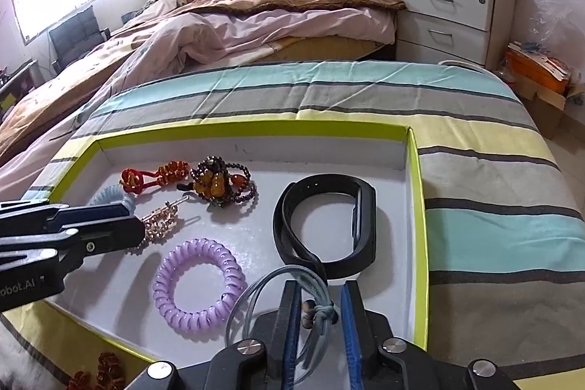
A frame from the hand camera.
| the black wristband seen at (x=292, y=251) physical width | 0.051 metres |
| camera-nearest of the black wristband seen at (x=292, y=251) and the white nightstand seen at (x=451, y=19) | the black wristband |
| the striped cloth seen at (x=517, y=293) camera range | 0.123 metres |
